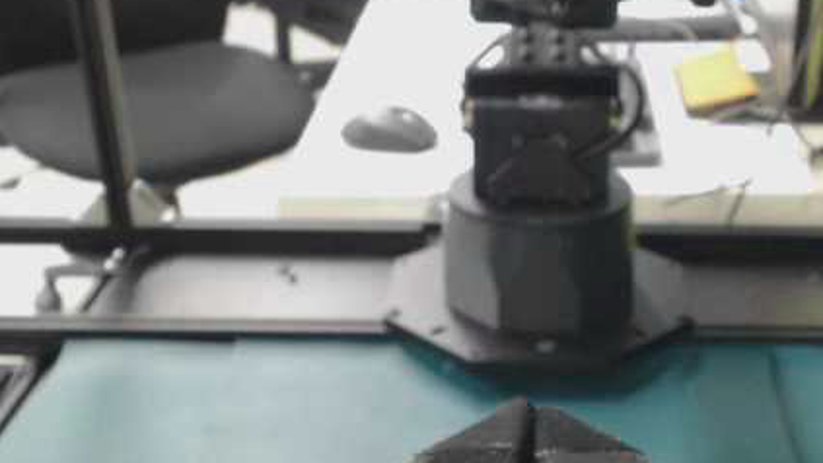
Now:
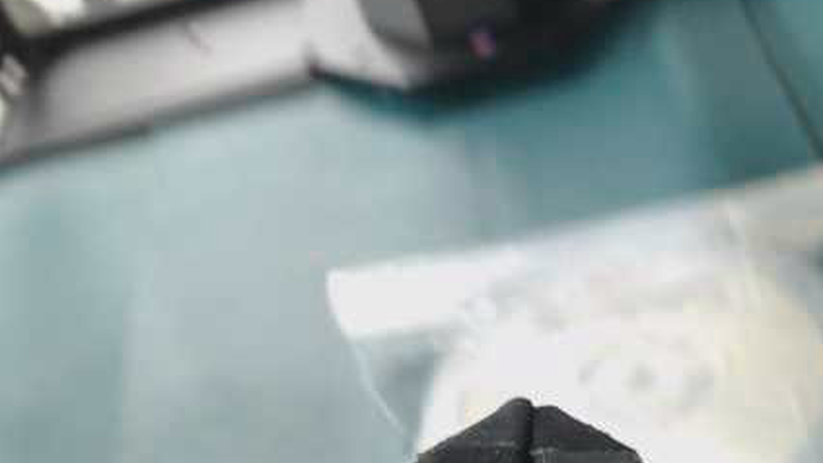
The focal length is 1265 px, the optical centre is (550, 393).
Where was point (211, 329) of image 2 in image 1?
out of view
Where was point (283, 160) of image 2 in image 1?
[344, 396]
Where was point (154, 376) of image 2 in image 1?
out of view
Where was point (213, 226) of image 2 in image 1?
[269, 435]
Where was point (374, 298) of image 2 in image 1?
out of view
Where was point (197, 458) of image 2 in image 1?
out of view
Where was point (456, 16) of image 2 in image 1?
[526, 313]
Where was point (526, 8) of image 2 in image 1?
[588, 327]
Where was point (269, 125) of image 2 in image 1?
[338, 364]
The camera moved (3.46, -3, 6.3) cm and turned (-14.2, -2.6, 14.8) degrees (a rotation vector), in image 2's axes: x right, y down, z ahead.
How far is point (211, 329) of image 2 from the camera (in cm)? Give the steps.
Same point in image 1: out of view, so can't triangulate
Depth ≈ 58.1 cm
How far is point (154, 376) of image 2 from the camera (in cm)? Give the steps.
Same point in image 1: out of view, so can't triangulate
Depth ≈ 56.7 cm
